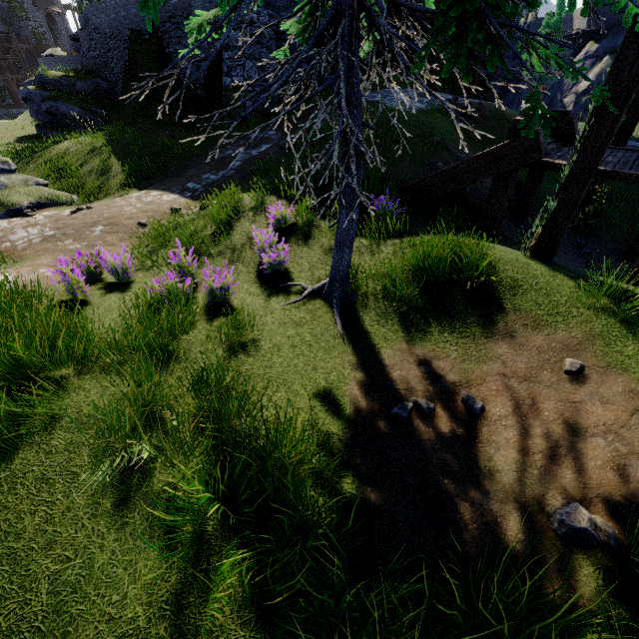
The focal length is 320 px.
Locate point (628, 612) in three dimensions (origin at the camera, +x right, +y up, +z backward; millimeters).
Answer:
(1959, -1858, -2025)

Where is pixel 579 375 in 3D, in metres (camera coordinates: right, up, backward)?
(2.86, -0.62, -3.51)

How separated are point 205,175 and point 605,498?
1239cm

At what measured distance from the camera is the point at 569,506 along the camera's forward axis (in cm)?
253

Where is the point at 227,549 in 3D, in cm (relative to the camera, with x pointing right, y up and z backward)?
(-66, -164, -228)

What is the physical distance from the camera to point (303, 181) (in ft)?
27.3

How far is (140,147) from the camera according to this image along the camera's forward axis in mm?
13992

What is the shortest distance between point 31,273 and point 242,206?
4.55 meters

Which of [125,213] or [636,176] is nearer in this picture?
[636,176]

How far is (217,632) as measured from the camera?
195cm

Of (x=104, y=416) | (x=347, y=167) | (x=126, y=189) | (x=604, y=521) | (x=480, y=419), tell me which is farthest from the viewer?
(x=126, y=189)

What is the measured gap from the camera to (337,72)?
10.1 feet

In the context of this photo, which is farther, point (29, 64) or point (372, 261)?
point (29, 64)

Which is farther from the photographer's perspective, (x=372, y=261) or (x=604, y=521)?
(x=372, y=261)

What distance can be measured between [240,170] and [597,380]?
1062 cm

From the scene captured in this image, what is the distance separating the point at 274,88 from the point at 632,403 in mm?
4745

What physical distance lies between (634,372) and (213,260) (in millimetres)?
6553

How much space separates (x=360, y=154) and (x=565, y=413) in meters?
3.70

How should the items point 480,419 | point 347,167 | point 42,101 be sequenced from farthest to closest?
point 42,101 > point 347,167 > point 480,419

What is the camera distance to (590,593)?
6.95 feet

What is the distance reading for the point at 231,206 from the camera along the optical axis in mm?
7988

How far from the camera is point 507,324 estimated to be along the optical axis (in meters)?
4.18

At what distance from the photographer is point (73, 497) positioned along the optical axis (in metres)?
2.50
